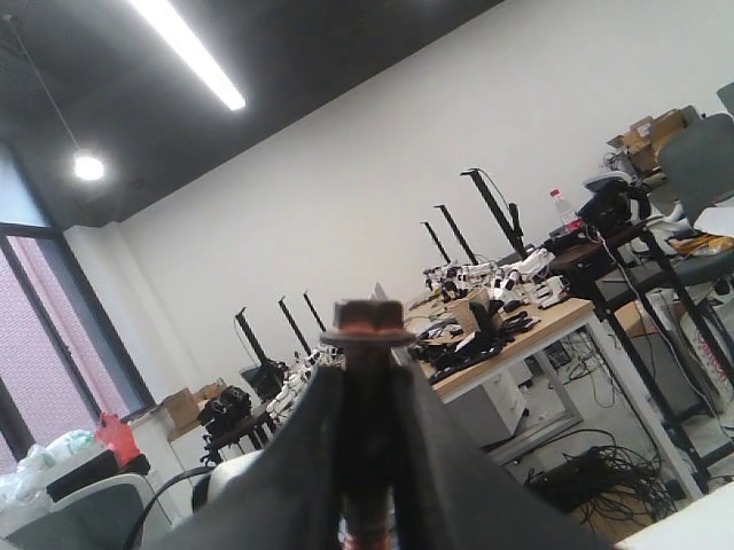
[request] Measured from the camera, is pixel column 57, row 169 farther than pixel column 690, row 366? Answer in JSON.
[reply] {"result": true}
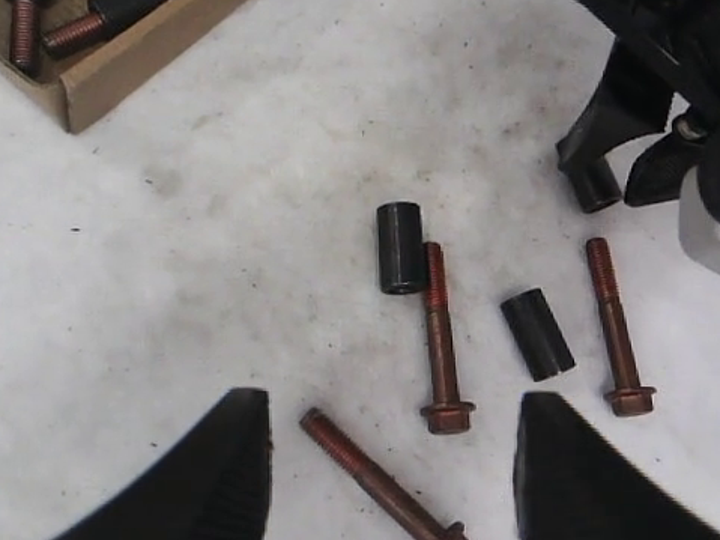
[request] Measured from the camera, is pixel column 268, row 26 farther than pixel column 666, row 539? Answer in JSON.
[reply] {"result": true}
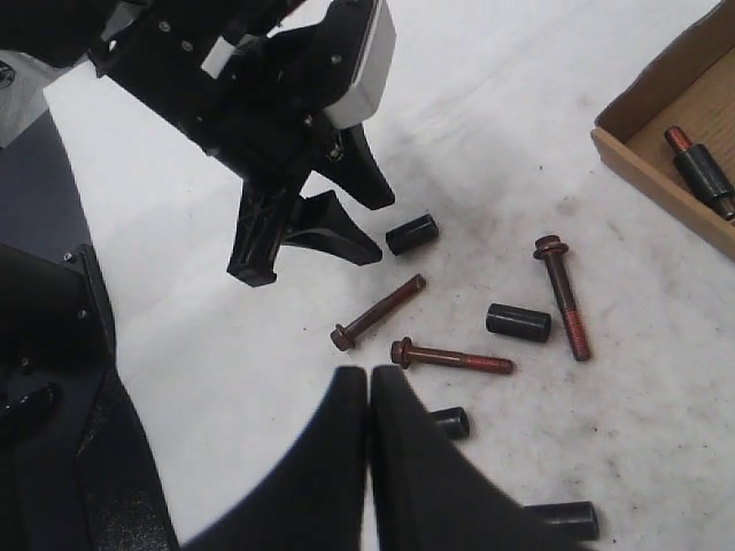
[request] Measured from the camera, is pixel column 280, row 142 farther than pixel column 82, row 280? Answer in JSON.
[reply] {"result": false}
